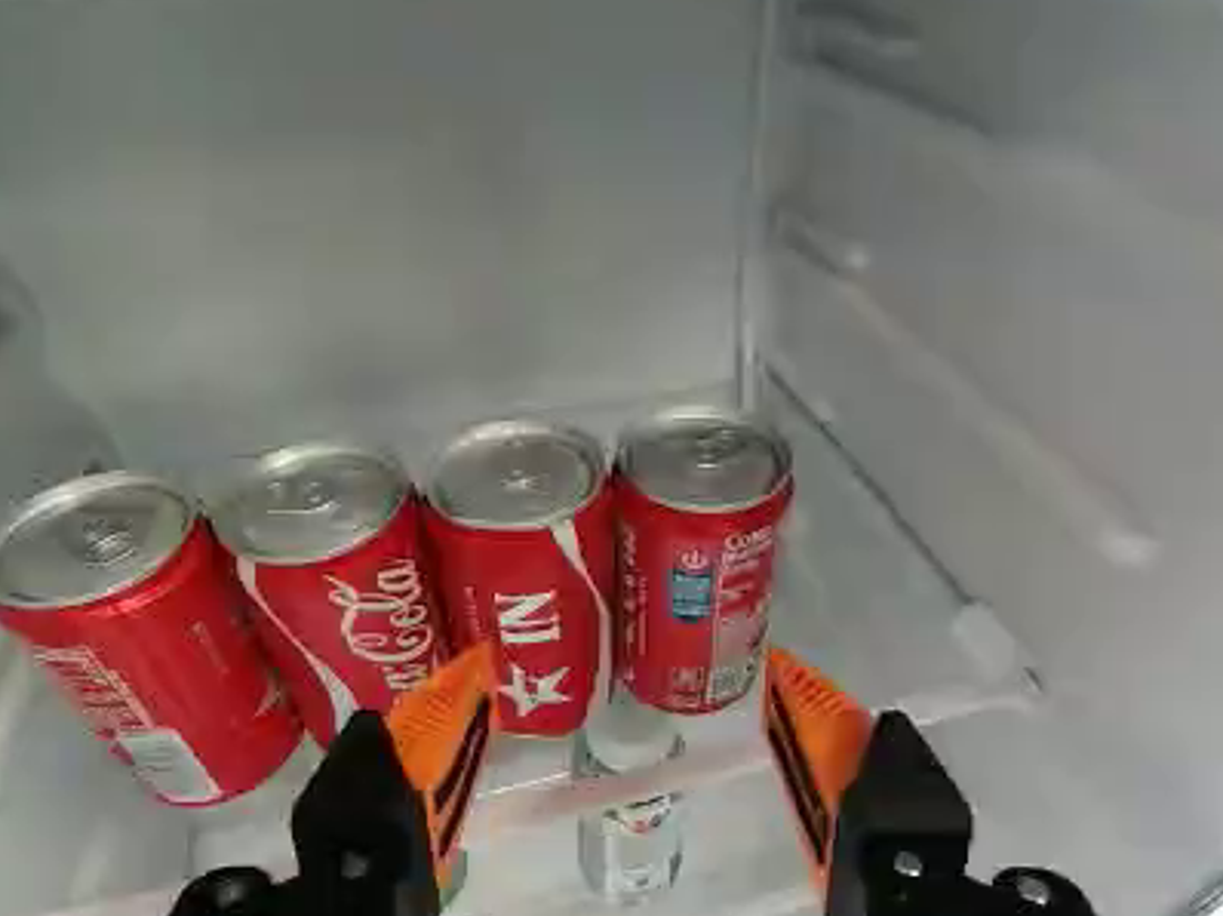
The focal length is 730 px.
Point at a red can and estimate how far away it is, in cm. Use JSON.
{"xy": [102, 573], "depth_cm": 18.9}
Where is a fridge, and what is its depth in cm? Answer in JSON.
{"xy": [1095, 158], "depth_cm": 21.7}
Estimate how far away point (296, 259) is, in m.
0.36
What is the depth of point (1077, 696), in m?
0.27
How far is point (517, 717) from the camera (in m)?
0.25
